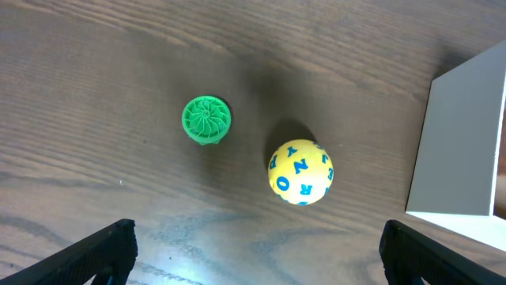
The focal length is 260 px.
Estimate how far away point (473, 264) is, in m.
0.063
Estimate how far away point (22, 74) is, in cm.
28.3
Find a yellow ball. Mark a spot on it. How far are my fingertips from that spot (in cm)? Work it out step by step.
Where the fingertips would meet: at (252, 233), depth ~ 9.5 cm
Yellow ball: at (301, 169), depth ~ 23.6 cm
Ahead = object depth - fingertip depth = 23.6 - 9.5 = 14.1 cm
Right of the fingertips ~ 4.3 cm
Down from the fingertips ~ -0.9 cm
Straight-line distance = sqrt(ahead**2 + right**2 + down**2) = sqrt(14.1**2 + 4.3**2 + (-0.9)**2) = 14.8 cm
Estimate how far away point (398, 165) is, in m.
0.319
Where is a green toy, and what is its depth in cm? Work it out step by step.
Pixel: (206, 119)
Opposite edges: (186, 105), (227, 132)
Size in the image = sqrt((227 - 186)**2 + (132 - 105)**2) = 49 px
True size ~ 5.3 cm
Distance from the camera = focal length * true size / size in the image = 260 * 5.3 / 49 = 28.1 cm
